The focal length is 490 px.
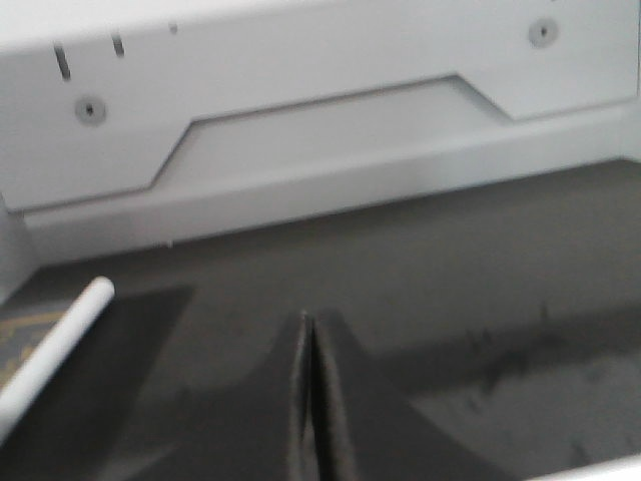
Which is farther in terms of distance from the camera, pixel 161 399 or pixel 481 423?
pixel 161 399

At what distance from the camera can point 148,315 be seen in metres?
0.703

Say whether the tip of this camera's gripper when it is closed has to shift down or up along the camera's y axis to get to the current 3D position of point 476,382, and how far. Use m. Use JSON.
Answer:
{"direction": "down", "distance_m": 0.120}

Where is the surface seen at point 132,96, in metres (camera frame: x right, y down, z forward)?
(-0.317, -0.218, 0.892)

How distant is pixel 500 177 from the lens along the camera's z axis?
1033mm

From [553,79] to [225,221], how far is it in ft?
2.299

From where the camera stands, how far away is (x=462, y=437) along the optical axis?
395 mm

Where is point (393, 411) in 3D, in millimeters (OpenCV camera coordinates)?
(13, 29, 74)

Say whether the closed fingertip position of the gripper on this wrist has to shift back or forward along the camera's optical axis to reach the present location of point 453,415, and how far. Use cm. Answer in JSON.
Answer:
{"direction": "forward", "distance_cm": 29.8}

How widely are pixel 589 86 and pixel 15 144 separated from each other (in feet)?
3.580

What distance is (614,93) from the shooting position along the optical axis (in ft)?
3.245

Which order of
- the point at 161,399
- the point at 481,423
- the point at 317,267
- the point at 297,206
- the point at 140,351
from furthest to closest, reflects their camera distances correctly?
1. the point at 297,206
2. the point at 317,267
3. the point at 140,351
4. the point at 161,399
5. the point at 481,423

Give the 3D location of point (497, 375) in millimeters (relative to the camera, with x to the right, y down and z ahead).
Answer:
(174, 145, 458)

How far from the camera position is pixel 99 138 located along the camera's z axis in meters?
0.909

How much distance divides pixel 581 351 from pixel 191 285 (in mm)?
540

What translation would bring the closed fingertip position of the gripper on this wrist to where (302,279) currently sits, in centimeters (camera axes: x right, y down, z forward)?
(-0.9, 6.1, 61.2)

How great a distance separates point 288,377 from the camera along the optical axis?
0.279 feet

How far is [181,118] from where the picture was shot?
2.996ft

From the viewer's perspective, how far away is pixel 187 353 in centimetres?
58.8

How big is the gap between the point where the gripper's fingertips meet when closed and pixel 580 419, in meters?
0.370

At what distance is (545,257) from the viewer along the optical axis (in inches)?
26.54

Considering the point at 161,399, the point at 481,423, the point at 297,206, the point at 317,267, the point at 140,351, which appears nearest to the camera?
the point at 481,423

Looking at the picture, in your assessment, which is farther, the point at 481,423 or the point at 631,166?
the point at 631,166

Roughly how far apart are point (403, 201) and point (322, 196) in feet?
0.544

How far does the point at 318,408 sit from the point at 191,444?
0.036 m

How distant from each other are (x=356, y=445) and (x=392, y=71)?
92.6cm

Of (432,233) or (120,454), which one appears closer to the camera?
(120,454)
